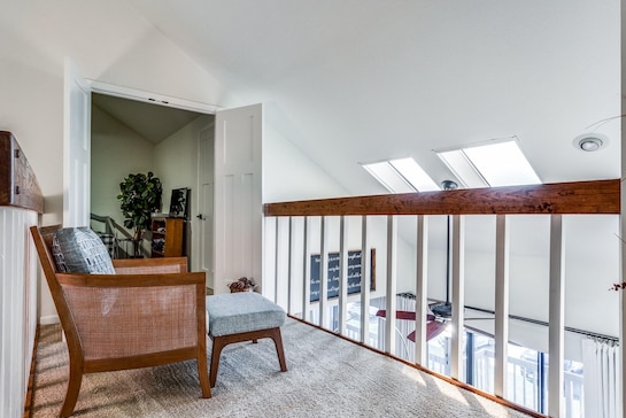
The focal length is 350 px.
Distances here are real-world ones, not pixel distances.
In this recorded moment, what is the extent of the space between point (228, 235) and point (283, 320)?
5.50ft

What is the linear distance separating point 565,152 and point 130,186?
580 centimetres

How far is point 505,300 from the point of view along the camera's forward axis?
146 cm

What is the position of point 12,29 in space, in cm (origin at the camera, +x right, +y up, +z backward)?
(-215, 128, -258)

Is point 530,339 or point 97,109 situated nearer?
point 530,339

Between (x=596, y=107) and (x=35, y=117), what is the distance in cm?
385

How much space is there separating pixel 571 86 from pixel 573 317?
287 cm

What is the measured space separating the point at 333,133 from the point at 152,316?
101 inches

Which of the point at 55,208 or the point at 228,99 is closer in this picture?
the point at 55,208

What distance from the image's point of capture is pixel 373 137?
10.8ft

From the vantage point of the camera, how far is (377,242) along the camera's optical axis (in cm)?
499

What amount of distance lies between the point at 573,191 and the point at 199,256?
13.5 ft

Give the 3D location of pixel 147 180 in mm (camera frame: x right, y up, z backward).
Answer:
(-2728, 459, -5849)

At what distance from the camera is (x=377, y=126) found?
314cm

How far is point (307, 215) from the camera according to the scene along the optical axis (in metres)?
2.54

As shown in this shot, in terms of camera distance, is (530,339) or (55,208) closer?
(55,208)

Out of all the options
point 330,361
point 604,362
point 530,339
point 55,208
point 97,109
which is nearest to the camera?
point 330,361

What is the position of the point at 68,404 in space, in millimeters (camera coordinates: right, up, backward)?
(-945, -759, -1351)

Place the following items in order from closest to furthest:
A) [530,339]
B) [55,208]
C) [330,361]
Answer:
[330,361] → [55,208] → [530,339]

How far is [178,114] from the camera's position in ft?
15.7

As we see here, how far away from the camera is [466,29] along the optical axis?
2.07m

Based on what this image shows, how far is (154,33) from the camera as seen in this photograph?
316 centimetres

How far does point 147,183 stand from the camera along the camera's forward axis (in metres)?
5.82
